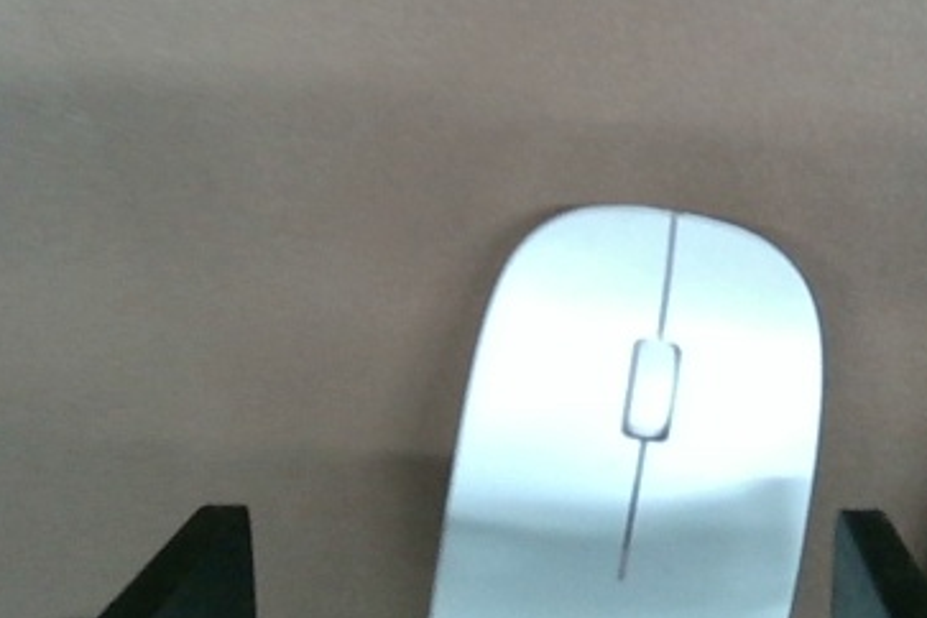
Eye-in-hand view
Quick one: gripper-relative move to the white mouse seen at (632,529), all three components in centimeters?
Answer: 1.4 cm right, 1.5 cm up, 1.9 cm back.
